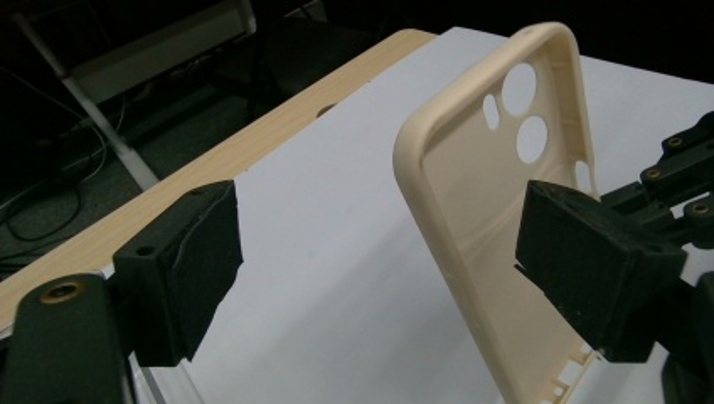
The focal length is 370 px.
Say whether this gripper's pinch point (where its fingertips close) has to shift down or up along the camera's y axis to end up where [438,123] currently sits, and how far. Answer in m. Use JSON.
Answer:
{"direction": "up", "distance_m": 0.026}

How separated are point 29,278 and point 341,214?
0.319 m

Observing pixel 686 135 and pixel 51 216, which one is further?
pixel 51 216

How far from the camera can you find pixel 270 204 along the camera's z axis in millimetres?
365

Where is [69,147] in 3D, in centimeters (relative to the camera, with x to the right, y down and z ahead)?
(-125.9, -24.1, 159.1)

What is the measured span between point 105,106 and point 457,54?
157.5cm

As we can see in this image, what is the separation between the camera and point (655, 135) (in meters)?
0.354

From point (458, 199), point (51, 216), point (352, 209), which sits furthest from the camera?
point (51, 216)

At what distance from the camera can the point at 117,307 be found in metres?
0.066

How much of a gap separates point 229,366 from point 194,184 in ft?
0.775

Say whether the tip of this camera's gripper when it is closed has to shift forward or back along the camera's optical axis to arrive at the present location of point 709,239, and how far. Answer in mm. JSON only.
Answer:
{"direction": "forward", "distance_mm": 30}

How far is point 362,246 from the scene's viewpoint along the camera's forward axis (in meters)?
0.317

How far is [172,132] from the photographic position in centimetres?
159.5

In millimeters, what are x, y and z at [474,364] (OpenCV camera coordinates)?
(78, 108, 242)

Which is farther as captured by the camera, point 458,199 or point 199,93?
point 199,93

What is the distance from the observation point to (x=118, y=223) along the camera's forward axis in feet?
1.309

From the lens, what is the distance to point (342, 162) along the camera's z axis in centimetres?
39.1

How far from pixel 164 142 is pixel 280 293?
150.2 centimetres

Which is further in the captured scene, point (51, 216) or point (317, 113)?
point (51, 216)

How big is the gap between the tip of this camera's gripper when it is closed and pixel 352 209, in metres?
0.233

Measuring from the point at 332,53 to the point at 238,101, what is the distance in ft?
2.723

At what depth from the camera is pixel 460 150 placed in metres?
0.100

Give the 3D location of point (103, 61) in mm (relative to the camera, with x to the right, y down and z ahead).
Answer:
(-934, -520, 1338)

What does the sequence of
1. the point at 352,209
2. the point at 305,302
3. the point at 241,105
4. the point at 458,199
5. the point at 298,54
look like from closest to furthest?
1. the point at 458,199
2. the point at 305,302
3. the point at 352,209
4. the point at 298,54
5. the point at 241,105

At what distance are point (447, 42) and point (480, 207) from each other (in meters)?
0.489

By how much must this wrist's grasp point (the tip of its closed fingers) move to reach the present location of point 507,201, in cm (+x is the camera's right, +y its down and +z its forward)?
(4.0, -0.8, 0.5)

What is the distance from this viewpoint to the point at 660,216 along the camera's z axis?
0.151 m
